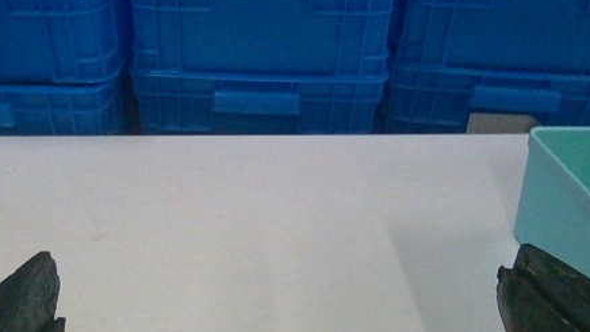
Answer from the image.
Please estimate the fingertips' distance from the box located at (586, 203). Approx. 34.3 cm
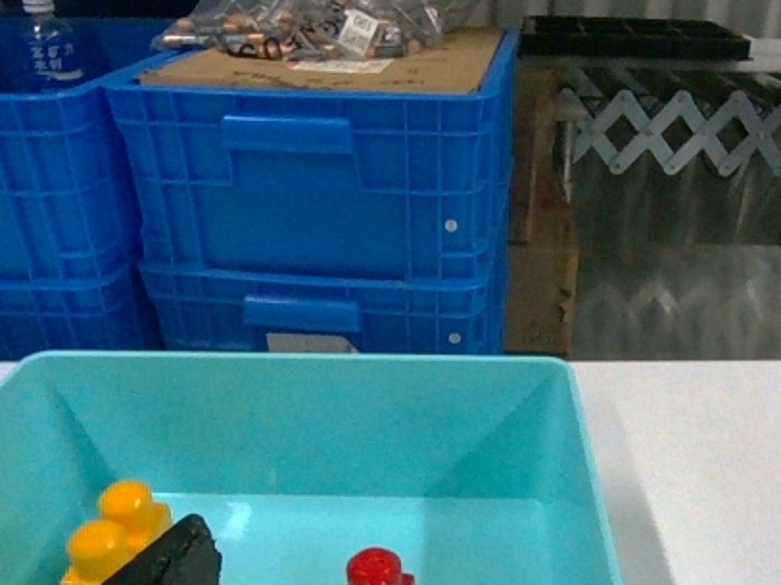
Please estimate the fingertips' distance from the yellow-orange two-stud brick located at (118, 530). Approx. 33.1 cm
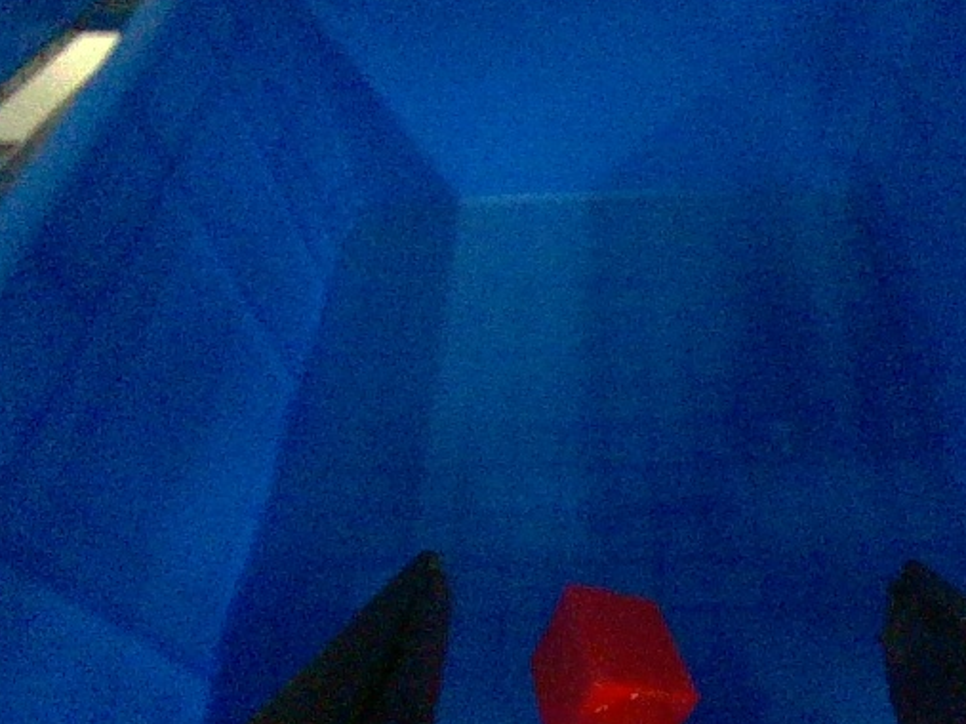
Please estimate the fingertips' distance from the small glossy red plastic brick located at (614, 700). Approx. 13.0 cm
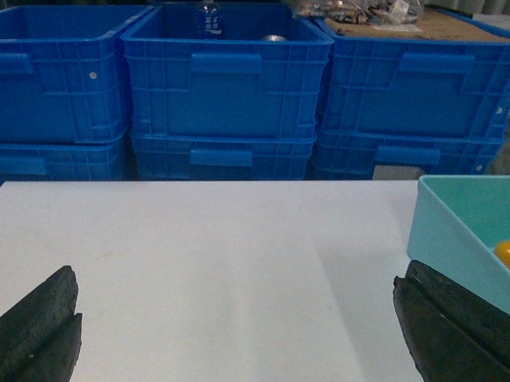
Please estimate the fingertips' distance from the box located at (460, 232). Approx. 34.3 cm
